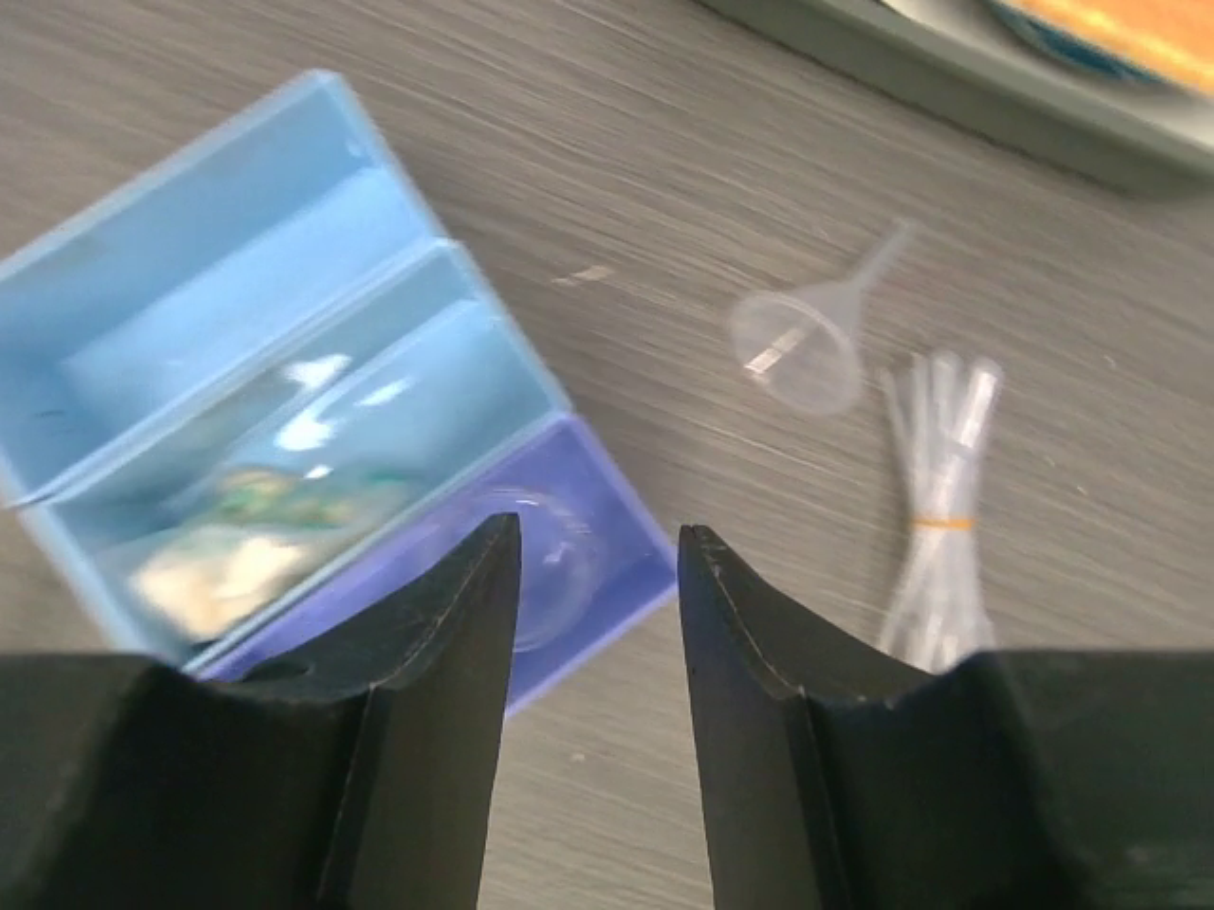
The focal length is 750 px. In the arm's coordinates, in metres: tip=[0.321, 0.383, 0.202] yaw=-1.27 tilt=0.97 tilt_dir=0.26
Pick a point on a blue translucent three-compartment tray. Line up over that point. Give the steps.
Blue translucent three-compartment tray: at (268, 308)
Where the gripper would land: (583, 534)
Error right in the picture ≈ -0.136 m
Error up in the picture ≈ 0.096 m
Picture right, in the arm's axes = (cos(yaw), sin(yaw)) = (cos(-1.27), sin(-1.27)) = (0.296, -0.955)
Picture up, in the arm's axes = (-sin(yaw), cos(yaw)) = (0.955, 0.296)
Move = error right · picture right + error up · picture up = -0.136 · (0.296, -0.955) + 0.096 · (0.955, 0.296) = (0.051, 0.158) m
Target = tip + move = (0.321, 0.383) + (0.051, 0.158) = (0.372, 0.541) m
Length of the move = √(0.051² + 0.158²) = 0.166 m
Lined up before the move (within 0.02 m)? 0.166 ≥ 0.02, so no
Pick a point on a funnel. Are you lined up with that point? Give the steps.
Funnel: at (793, 336)
Where the gripper would land: (583, 534)
Error right in the picture ≈ 0.097 m
Error up in the picture ≈ 0.090 m
Picture right, in the arm's axes = (cos(yaw), sin(yaw)) = (cos(-1.27), sin(-1.27)) = (0.296, -0.955)
Picture up, in the arm's axes = (-sin(yaw), cos(yaw)) = (0.955, 0.296)
Move = error right · picture right + error up · picture up = 0.097 · (0.296, -0.955) + 0.090 · (0.955, 0.296) = (0.115, -0.066) m
Target = tip + move = (0.321, 0.383) + (0.115, -0.066) = (0.436, 0.317) m
Length of the move = √(0.115² + (-0.066)²) = 0.133 m
Lined up (within 0.02 m)? 0.133 ≥ 0.02, so no
